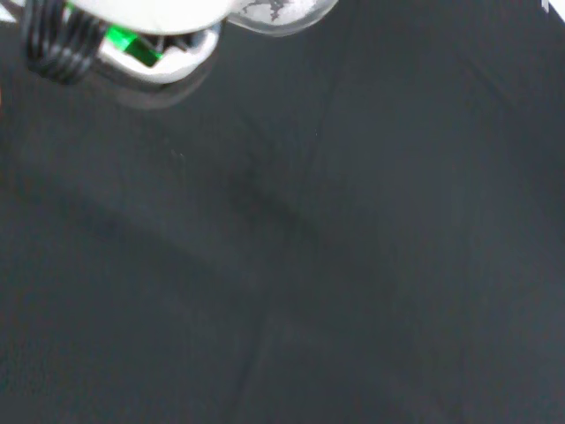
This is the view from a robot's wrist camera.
(1) What's the depth to the spot at <174, 178>?
Solution: 0.348 meters
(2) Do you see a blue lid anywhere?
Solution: No
(3) Locate the cloth with one point.
Solution: <309, 266>
